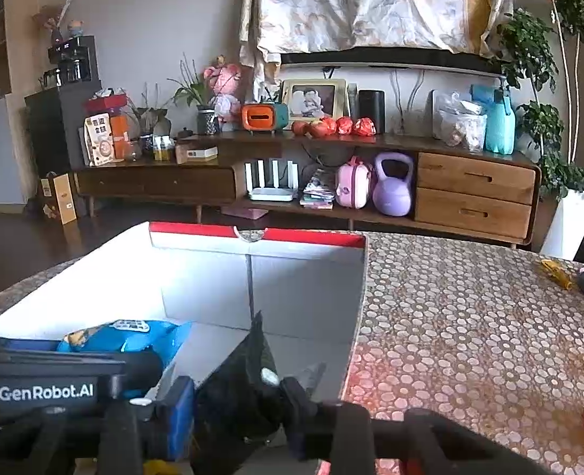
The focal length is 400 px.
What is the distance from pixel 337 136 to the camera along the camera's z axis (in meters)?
1.703

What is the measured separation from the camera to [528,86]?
1407 mm

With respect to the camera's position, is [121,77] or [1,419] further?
[121,77]

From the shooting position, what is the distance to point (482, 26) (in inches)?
55.14

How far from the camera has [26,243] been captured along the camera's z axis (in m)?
2.000

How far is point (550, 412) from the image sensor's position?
26.1cm

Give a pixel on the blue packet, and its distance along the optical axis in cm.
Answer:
(129,337), 18.6 cm

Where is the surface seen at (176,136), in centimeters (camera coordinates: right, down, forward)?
(-65.5, -60.2, 222.3)

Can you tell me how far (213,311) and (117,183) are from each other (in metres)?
2.014

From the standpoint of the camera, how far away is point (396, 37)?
151.9 cm

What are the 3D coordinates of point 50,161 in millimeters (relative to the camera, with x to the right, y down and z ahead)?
(-1545, -550, 2243)

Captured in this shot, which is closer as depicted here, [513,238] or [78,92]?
[513,238]

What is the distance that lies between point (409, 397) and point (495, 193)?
1365 millimetres

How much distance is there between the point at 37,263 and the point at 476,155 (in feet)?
6.833

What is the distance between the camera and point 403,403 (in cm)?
29.0

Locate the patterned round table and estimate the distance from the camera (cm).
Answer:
[487, 335], 36.8 cm

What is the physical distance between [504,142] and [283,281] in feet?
4.815

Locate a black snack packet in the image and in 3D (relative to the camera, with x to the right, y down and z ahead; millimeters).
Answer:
(238, 410), at (-17, 55, 120)

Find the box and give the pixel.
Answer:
[300,281]

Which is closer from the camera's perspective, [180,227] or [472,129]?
[180,227]

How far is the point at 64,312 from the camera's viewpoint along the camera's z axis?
25.7 centimetres
